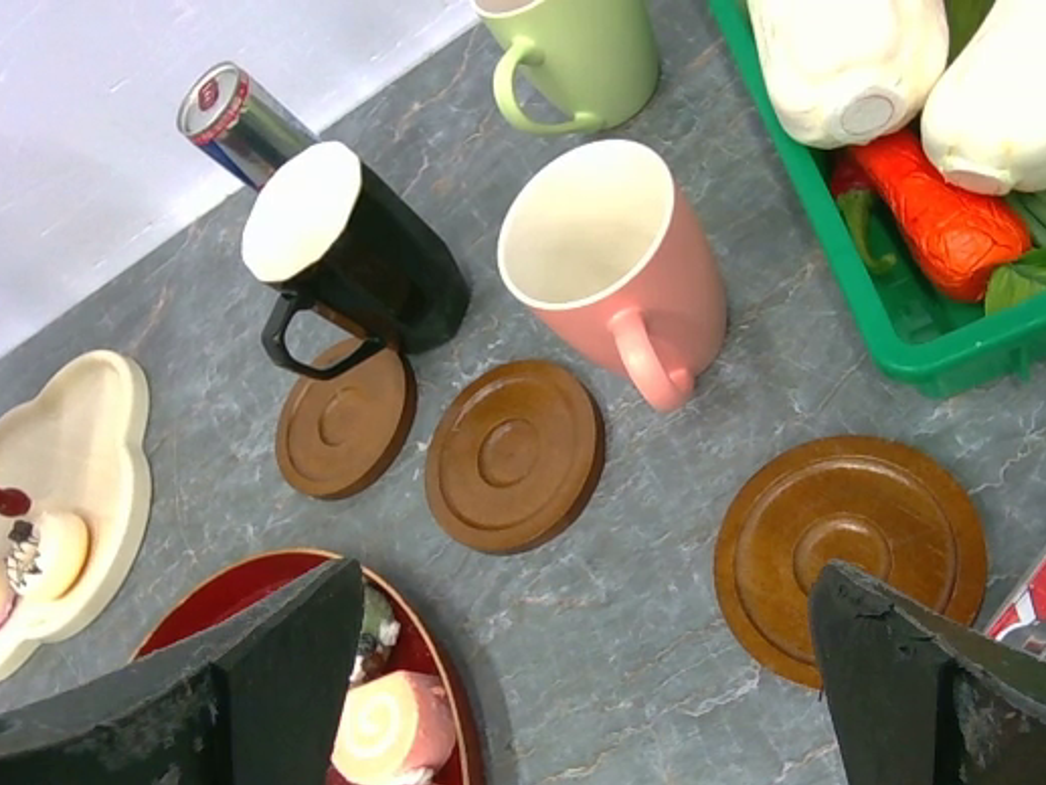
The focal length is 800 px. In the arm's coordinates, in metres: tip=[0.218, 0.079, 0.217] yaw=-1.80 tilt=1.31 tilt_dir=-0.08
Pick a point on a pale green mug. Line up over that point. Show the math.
Pale green mug: pixel (567, 49)
Going straight down, the gripper lands at: (831, 702)
Error right in the picture ~ -0.081 m
Error up in the picture ~ 0.337 m
Picture right, in the arm's axes = (cos(yaw), sin(yaw)) = (cos(-1.80), sin(-1.80)) = (-0.227, -0.974)
Picture up, in the arm's axes = (-sin(yaw), cos(yaw)) = (0.974, -0.227)
Move = error right * picture right + error up * picture up = -0.081 * (-0.227, -0.974) + 0.337 * (0.974, -0.227) = (0.347, 0.002) m
New position = tip + move = (0.218, 0.079) + (0.347, 0.002) = (0.565, 0.081) m
Length of the move = sqrt(0.347**2 + 0.002**2) = 0.347 m
Already lined up (within 0.02 m)? 0.347 >= 0.02, so no
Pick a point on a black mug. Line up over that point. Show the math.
Black mug: pixel (344, 243)
Going straight down, the gripper lands at: (831, 702)
Error right in the picture ~ -0.188 m
Error up in the picture ~ 0.225 m
Picture right, in the arm's axes = (cos(yaw), sin(yaw)) = (cos(-1.80), sin(-1.80)) = (-0.227, -0.974)
Picture up, in the arm's axes = (-sin(yaw), cos(yaw)) = (0.974, -0.227)
Move = error right * picture right + error up * picture up = -0.188 * (-0.227, -0.974) + 0.225 * (0.974, -0.227) = (0.262, 0.132) m
New position = tip + move = (0.218, 0.079) + (0.262, 0.132) = (0.480, 0.211) m
Length of the move = sqrt(0.262**2 + 0.132**2) = 0.293 m
Already lined up (within 0.02 m)? 0.293 >= 0.02, so no
